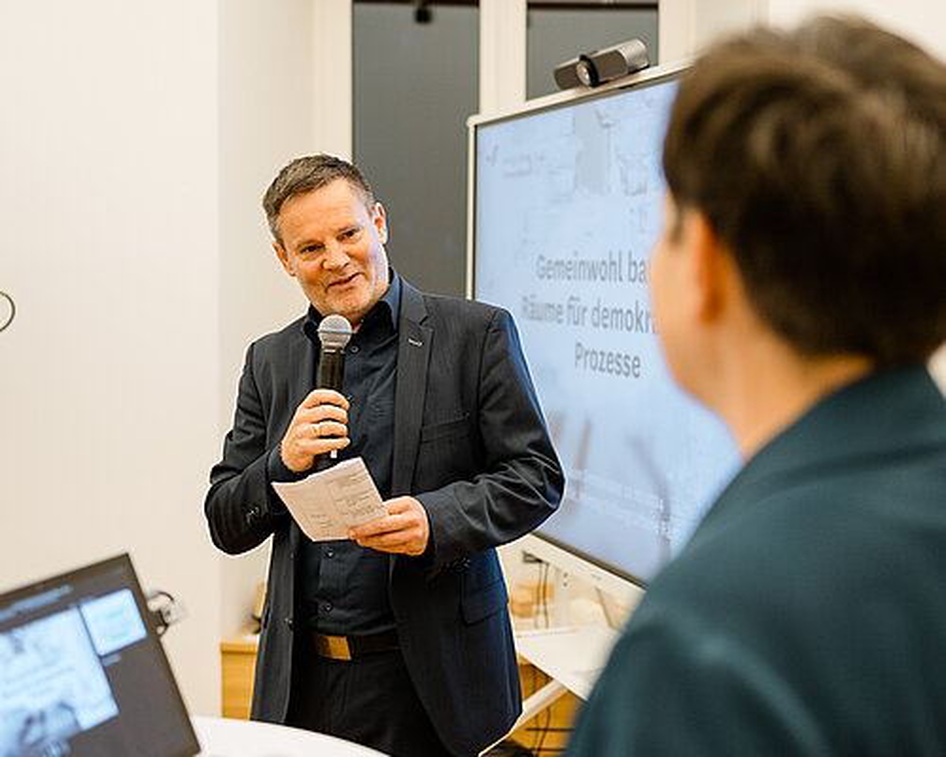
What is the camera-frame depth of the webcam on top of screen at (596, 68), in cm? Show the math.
Edges: (554, 80), (648, 53)
Actual size across the view ≈ 23.1 cm
Apparent size = √((648 − 554)² + (80 − 53)²) = 98 px
Focal length ≈ 1120 px
Depth = focal length × actual size ÷ apparent size = 1120 × 23.1 ÷ 98 = 264.0 cm
